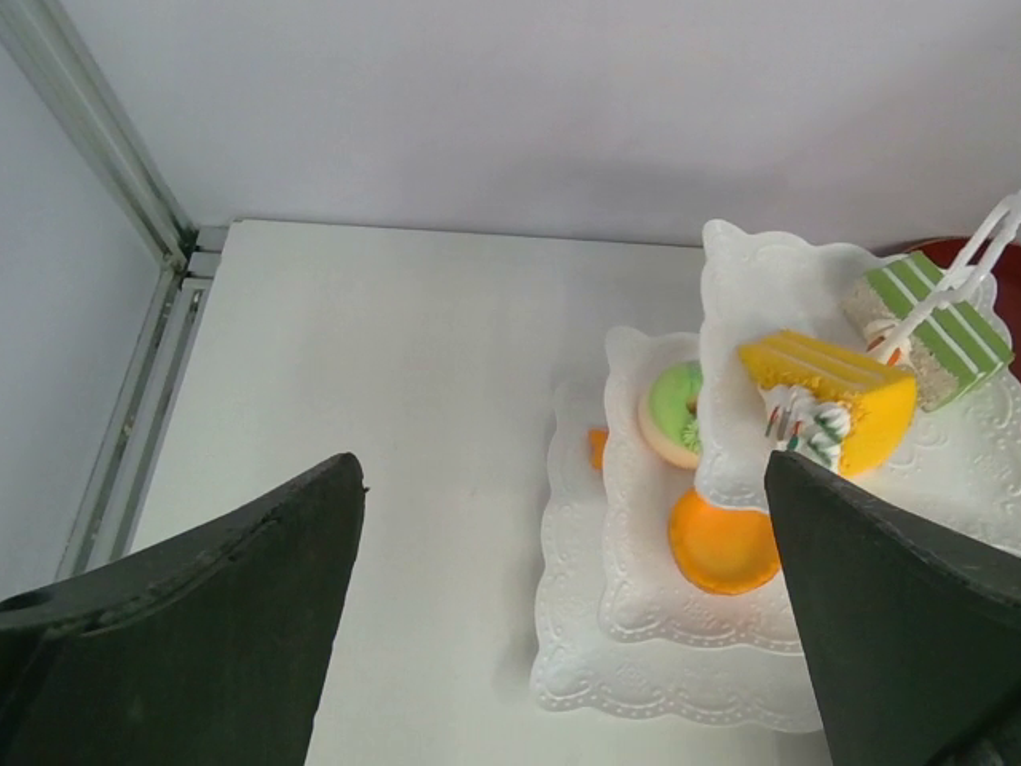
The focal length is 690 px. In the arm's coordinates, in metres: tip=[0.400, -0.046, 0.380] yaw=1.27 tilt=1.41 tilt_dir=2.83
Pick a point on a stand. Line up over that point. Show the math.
Stand: pixel (563, 481)
Where the gripper would land: (524, 683)
Offset right in the picture ~ 0.025 m
Offset up in the picture ~ 0.144 m
Picture right, in the arm's axes = (cos(yaw), sin(yaw)) = (cos(1.27), sin(1.27)) = (0.296, 0.955)
Picture up, in the arm's axes = (-sin(yaw), cos(yaw)) = (-0.955, 0.296)
Move = offset right * picture right + offset up * picture up = 0.025 * (0.296, 0.955) + 0.144 * (-0.955, 0.296) = (-0.130, 0.066) m
Goal = tip + move = (0.400, -0.046) + (-0.130, 0.066) = (0.270, 0.020) m
Distance to move = sqrt((-0.130)**2 + 0.066**2) = 0.146 m
Lined up already (within 0.02 m)? 0.146 >= 0.02, so no
